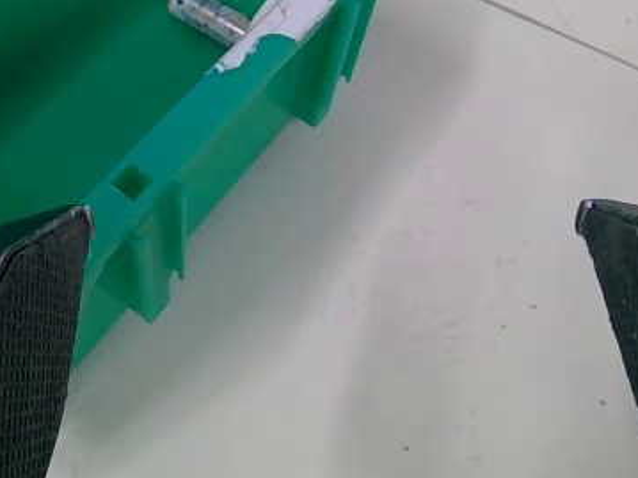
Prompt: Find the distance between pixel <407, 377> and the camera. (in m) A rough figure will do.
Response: About 0.22 meters.

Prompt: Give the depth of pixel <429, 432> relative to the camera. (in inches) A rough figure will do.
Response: About 8 inches.

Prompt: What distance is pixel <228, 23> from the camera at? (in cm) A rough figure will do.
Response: About 26 centimeters.

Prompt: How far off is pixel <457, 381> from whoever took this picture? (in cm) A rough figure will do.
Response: About 22 centimeters.

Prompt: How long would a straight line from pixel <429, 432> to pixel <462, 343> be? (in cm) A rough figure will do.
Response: About 3 centimeters.

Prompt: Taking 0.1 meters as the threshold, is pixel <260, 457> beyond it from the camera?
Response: Yes.

